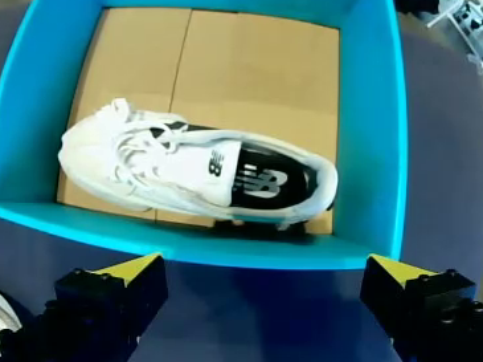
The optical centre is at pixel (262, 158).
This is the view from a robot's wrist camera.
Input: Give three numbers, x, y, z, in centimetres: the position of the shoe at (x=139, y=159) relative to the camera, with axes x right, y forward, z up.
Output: (-11.0, 22.5, -0.2)
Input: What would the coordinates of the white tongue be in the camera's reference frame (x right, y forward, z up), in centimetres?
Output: (-5.3, 21.7, -0.9)
